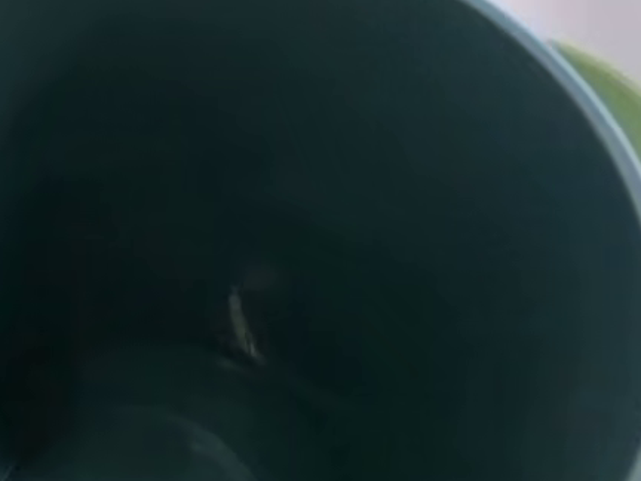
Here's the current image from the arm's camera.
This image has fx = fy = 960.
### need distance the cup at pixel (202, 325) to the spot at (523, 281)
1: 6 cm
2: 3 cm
1

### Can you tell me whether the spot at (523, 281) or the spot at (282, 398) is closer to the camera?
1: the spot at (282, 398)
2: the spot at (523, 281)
2

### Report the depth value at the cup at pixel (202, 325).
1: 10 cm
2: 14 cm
2

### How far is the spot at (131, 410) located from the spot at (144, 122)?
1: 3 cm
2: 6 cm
2

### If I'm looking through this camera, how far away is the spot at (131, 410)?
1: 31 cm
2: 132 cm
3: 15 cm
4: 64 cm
3

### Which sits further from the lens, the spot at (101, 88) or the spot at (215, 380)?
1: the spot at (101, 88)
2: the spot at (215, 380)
2

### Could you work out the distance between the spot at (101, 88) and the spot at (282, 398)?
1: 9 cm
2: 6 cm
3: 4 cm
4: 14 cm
2

